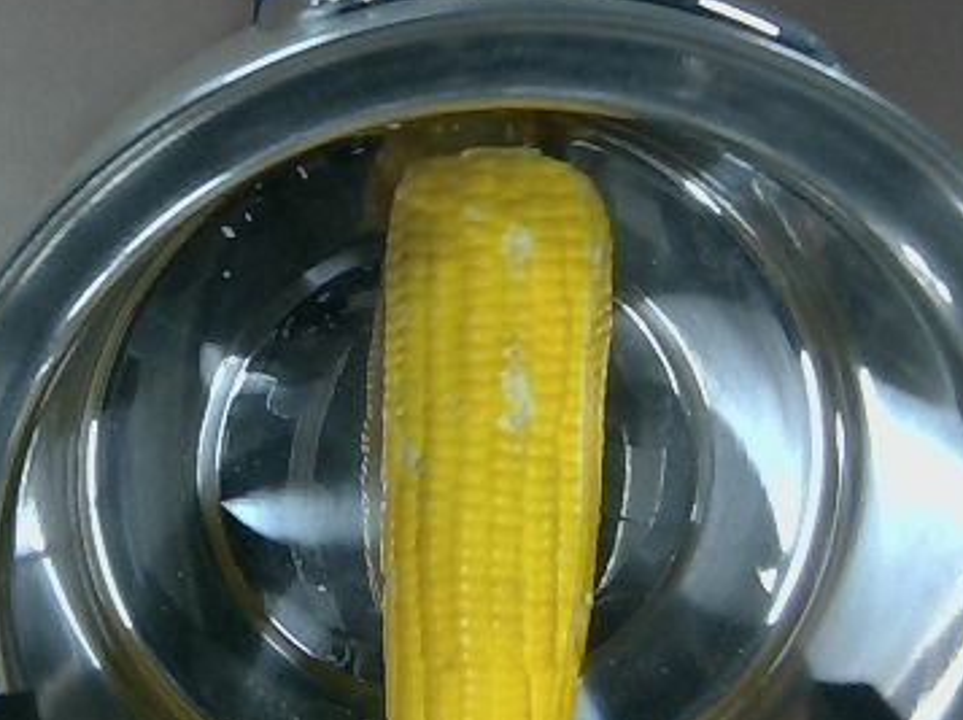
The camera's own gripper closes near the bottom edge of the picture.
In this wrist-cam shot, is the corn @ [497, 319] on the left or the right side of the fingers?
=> right
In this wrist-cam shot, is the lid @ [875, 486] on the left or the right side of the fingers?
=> right
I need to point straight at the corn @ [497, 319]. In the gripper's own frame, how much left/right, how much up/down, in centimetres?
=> 3 right, then 4 up
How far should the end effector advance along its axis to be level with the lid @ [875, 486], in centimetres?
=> 13
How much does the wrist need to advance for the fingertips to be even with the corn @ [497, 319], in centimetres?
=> 11
